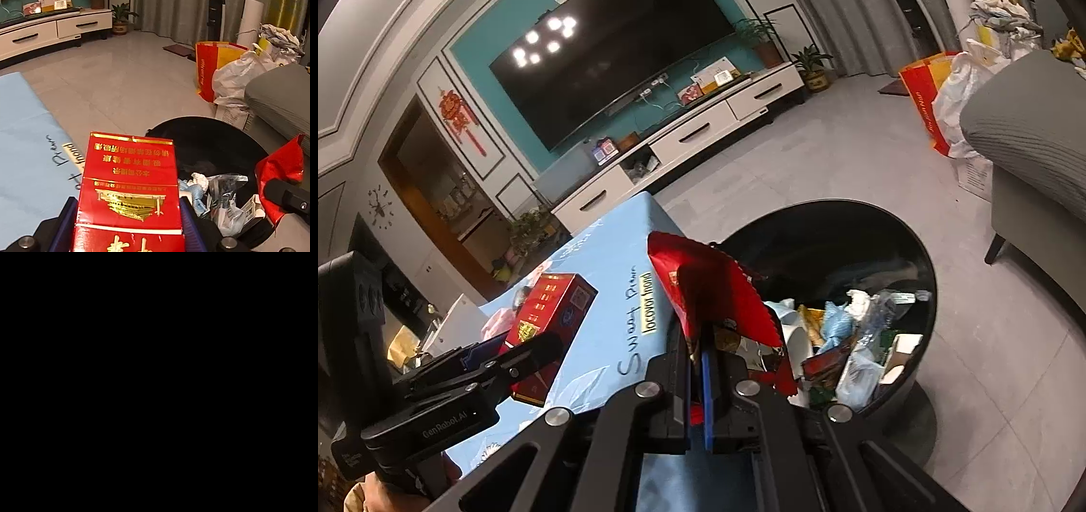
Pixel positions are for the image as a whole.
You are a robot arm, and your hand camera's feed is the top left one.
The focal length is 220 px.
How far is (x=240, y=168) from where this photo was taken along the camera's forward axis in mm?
355

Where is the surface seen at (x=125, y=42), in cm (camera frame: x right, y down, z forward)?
(-29.0, -87.4, 210.6)

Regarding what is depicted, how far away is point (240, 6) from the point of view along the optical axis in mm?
1576

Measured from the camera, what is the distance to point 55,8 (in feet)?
5.536

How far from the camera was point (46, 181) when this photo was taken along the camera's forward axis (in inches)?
9.01

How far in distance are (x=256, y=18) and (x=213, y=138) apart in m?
1.491

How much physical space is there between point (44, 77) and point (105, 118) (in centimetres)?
70.3

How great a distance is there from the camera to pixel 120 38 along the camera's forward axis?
222.4cm

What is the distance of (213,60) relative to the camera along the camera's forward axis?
3.793ft

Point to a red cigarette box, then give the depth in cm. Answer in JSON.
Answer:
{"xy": [129, 202], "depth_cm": 10.6}

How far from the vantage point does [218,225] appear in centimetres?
29.6

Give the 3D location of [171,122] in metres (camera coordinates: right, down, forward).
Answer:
(0.024, -0.005, 0.328)

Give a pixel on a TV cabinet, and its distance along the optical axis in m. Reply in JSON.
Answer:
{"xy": [13, 46], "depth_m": 1.428}

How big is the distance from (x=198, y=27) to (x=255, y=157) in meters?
2.050

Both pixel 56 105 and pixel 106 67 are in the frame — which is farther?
pixel 106 67

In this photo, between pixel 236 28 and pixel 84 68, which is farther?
pixel 236 28

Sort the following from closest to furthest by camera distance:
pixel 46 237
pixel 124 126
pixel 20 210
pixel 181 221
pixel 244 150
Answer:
pixel 46 237, pixel 181 221, pixel 20 210, pixel 244 150, pixel 124 126

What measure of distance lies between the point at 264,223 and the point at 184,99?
1.055 metres

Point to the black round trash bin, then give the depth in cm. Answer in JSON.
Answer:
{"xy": [209, 136], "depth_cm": 36.0}

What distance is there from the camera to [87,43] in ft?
6.570
